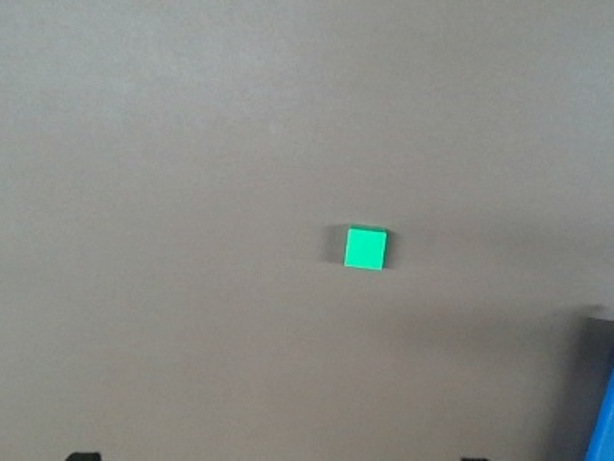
Query: So how far away from us is the green cube @ x=365, y=248 in this picture?
Result: About 56.3 cm
Query: How far back from the lens is the spot at x=597, y=446?
Result: About 56.6 cm
Query: How far is the spot at x=345, y=262 away from the green cube @ x=365, y=248?
Result: About 2.4 cm
